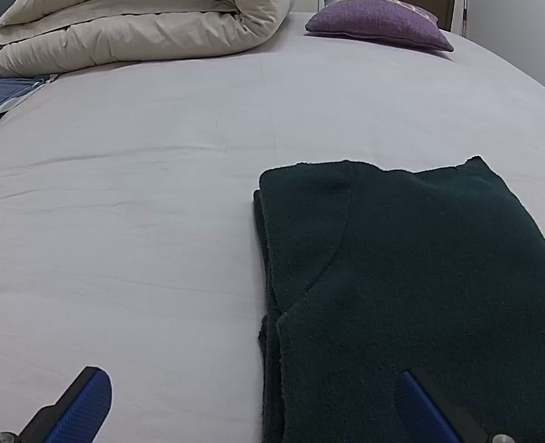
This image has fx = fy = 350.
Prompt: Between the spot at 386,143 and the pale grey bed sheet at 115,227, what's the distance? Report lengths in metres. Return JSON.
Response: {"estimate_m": 0.325}

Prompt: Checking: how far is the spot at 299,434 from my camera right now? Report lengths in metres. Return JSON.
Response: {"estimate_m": 0.146}

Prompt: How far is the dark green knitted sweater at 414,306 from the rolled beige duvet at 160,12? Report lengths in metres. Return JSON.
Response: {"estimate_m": 0.834}

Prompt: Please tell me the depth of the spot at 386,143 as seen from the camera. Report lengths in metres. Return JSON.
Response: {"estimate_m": 0.410}

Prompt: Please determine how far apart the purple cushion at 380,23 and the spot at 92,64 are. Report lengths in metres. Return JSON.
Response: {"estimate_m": 0.784}

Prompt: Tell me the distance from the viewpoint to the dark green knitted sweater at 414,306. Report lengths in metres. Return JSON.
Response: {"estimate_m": 0.206}

